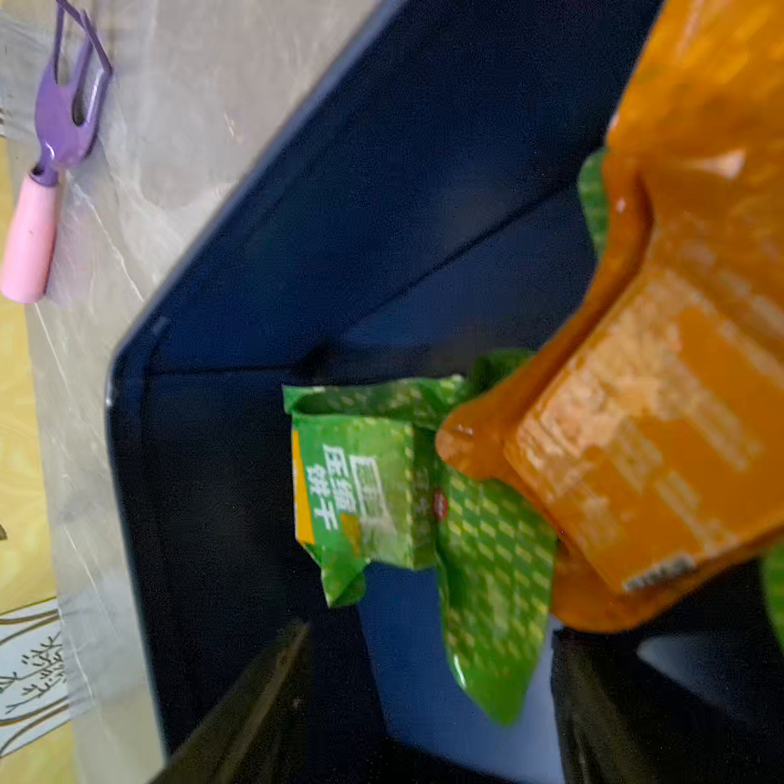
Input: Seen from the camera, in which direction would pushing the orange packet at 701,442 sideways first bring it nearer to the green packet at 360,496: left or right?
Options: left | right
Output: left
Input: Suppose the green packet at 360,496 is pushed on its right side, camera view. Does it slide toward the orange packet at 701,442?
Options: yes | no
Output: no
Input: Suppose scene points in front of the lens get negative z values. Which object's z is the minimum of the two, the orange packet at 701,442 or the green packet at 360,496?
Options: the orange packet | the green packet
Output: the green packet
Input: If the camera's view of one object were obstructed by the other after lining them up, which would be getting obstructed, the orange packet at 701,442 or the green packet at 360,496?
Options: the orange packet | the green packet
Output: the green packet
